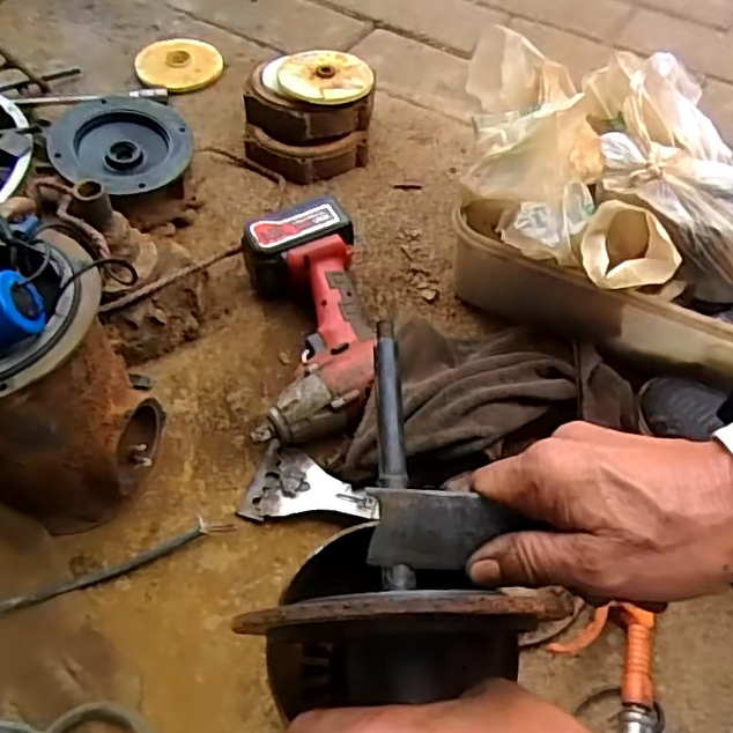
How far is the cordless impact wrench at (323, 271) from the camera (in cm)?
63.6
